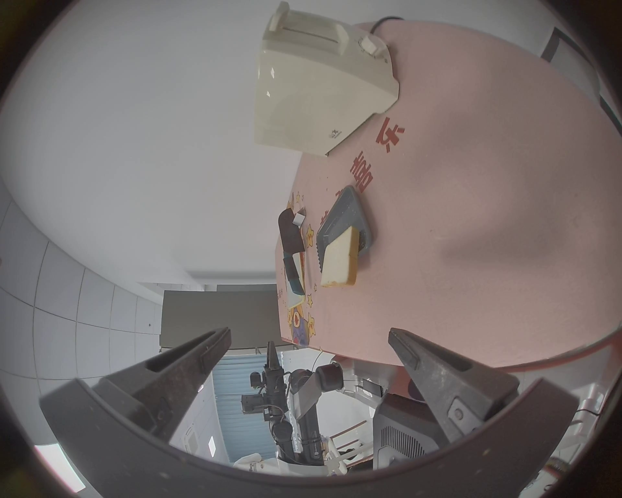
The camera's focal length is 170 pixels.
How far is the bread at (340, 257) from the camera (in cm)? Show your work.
Real size ≈ 7.8 cm
Edges: (337, 286), (344, 231)
Apparent size = √((344 − 337)² + (286 − 231)²) = 55 px
Distance from the camera = focal length × real size ÷ apparent size = 170 × 7.8 ÷ 55 = 24.1 cm
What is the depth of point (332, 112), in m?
0.19
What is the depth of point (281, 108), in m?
0.18
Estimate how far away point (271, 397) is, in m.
0.36
